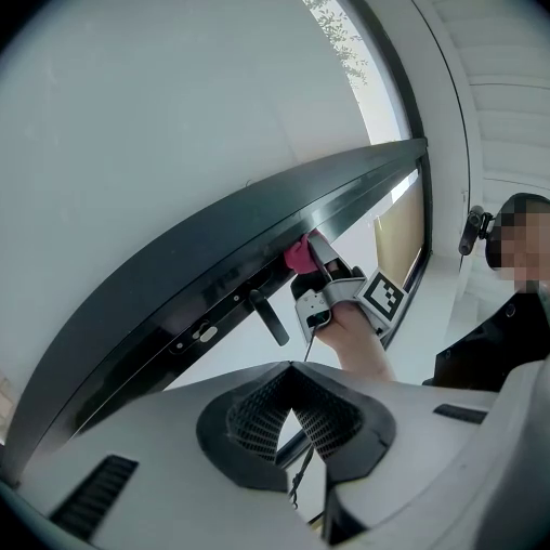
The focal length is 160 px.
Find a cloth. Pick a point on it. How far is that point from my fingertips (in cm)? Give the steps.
Where the fingertips would meet: pixel (306, 347), depth ≈ 11.0 cm
Cloth: pixel (298, 256), depth ≈ 25.7 cm
Forward = object depth - fingertip depth = 25.7 - 11.0 = 14.7 cm
Right of the fingertips ≈ -0.3 cm
Down from the fingertips ≈ -7.9 cm
Distance = √(forward² + right² + down²) = √(14.7² + (-0.3)² + (-7.9)²) = 16.7 cm
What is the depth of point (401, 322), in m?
0.791
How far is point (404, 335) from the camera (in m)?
0.746
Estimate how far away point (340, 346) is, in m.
0.206
